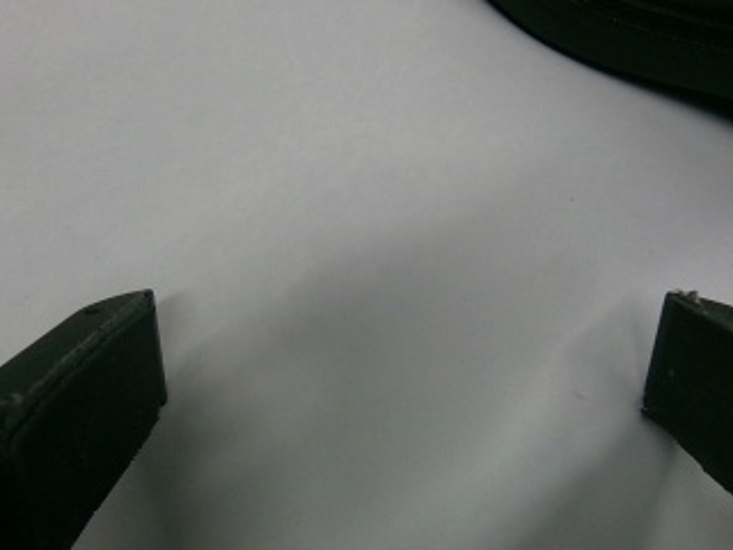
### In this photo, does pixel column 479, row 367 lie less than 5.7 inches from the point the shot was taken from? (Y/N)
Y

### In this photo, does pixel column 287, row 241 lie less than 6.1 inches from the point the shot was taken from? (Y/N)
Y

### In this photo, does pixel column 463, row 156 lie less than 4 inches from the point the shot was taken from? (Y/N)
N

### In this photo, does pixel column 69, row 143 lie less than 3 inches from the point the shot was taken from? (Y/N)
N

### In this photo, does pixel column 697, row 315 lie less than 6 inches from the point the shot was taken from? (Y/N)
Y

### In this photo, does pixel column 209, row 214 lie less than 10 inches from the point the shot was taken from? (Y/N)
Y

